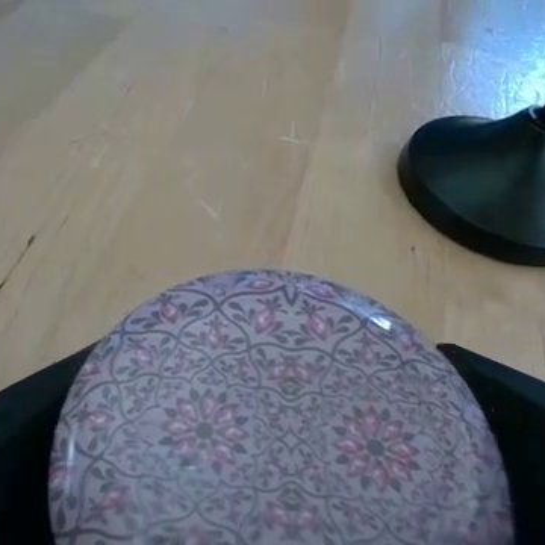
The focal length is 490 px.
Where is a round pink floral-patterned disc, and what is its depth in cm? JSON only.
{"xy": [274, 423], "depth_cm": 7.1}
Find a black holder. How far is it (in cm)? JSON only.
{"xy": [495, 183], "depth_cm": 14.2}
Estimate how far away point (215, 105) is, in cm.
16.0
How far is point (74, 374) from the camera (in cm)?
8.4
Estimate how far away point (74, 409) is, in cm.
7.1
